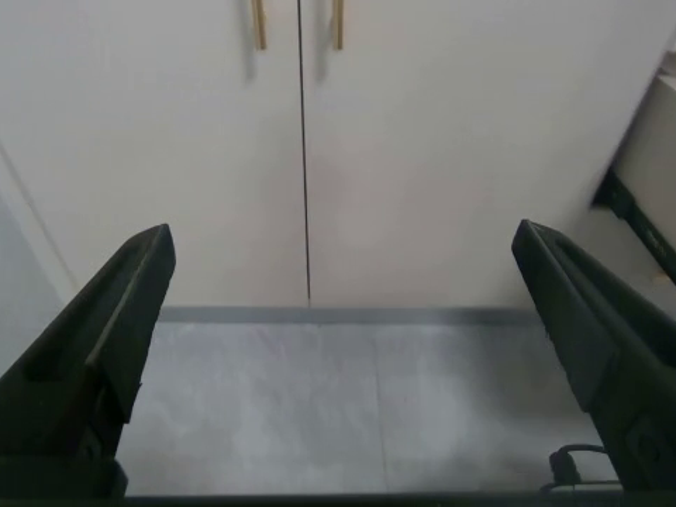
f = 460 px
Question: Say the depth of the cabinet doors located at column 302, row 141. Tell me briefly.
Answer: Depth: 59.9 cm.

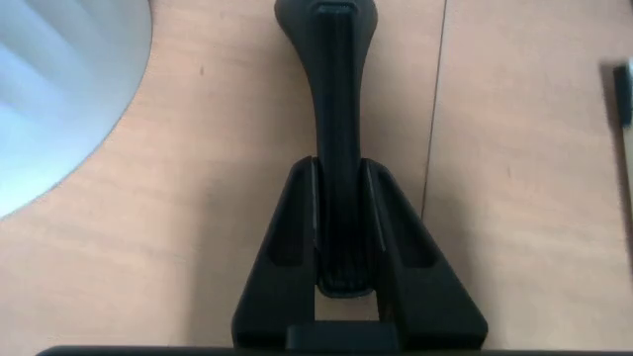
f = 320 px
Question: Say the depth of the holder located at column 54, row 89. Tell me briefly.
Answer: Depth: 12.2 cm.

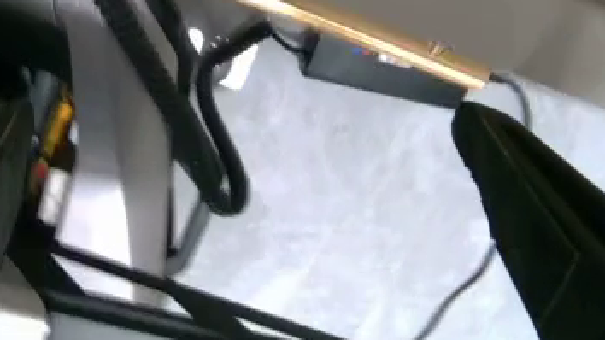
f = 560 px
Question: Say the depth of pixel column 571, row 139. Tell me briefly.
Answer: Depth: 85.7 cm.

